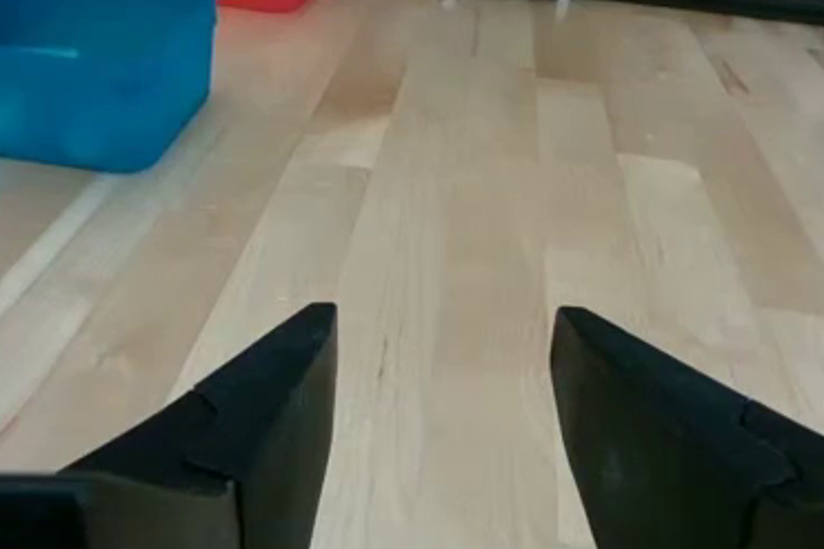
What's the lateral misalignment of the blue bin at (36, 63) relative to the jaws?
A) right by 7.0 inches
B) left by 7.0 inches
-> B) left by 7.0 inches
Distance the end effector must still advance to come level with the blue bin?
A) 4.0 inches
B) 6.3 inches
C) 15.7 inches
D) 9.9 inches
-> D) 9.9 inches
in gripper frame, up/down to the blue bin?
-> up by 0.3 inches
